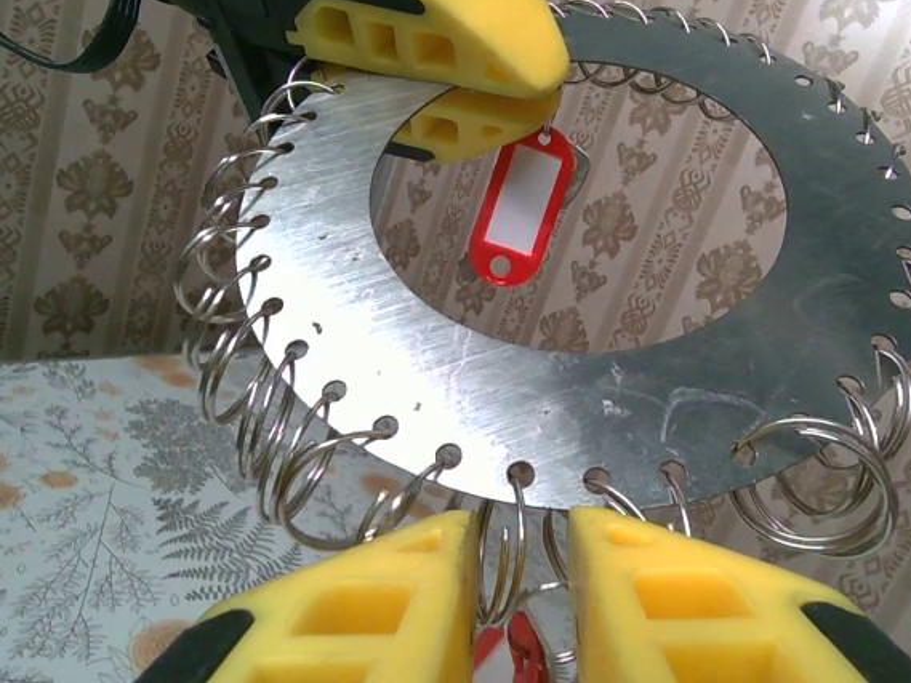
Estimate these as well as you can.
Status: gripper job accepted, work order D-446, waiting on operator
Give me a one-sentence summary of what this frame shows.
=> Yellow gripper fingers are around a flat metal ring with wire rings threaded through holes along its edge, with red tags and patterned wallpaper also in view.
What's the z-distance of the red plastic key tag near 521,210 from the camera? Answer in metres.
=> Around 0.175 metres
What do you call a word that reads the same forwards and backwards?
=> A palindrome
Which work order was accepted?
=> The accepted work order is D-446.
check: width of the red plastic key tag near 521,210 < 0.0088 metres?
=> No
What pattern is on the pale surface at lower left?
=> It has grey fern and leafy plant prints with scattered orange patches.
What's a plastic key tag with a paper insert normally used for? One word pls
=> Labeling
